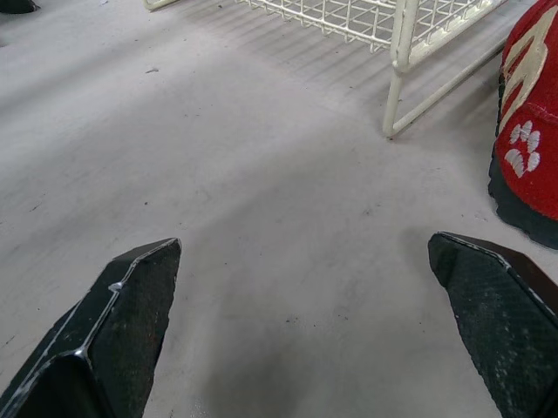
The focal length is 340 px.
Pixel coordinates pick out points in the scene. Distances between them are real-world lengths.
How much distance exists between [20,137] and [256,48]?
0.483 feet

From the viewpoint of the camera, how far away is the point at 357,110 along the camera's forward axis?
167mm

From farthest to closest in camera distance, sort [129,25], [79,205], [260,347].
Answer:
[129,25] → [79,205] → [260,347]

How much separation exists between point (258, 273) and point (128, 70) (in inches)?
6.92

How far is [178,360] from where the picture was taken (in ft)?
0.34

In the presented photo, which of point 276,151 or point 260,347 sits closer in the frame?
point 260,347

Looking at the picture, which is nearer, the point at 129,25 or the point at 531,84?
the point at 531,84

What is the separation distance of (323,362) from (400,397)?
0.02m

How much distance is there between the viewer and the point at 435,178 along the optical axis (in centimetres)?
13.3

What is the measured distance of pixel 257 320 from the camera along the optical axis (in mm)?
107

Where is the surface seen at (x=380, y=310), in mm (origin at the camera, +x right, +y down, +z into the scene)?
(31, 31, 104)

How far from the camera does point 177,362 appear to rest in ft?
0.33

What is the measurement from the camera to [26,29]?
0.28 metres

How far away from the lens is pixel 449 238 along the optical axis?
92 millimetres

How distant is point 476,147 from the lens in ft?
0.47

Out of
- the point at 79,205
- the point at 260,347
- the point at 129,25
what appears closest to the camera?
the point at 260,347

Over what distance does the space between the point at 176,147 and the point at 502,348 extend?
148mm

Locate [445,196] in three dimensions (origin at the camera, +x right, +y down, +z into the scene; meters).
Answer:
(0.063, -0.005, 0.128)

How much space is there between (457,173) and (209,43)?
7.10 inches

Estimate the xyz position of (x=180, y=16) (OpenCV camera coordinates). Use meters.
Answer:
(-0.076, -0.151, 0.262)

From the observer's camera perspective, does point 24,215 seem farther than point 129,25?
No

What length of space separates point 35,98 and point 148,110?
0.08m

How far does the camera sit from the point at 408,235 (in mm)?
119
